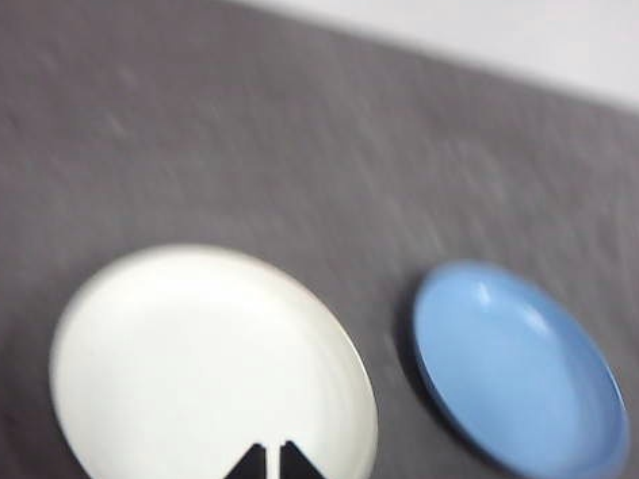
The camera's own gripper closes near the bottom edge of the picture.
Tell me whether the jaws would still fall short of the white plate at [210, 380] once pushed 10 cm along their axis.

Yep.

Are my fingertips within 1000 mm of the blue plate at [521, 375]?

Yep.

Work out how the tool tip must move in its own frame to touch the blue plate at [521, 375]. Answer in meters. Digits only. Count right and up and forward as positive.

0.205, -0.157, 0.358

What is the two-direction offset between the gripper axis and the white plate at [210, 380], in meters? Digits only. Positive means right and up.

-0.042, -0.107

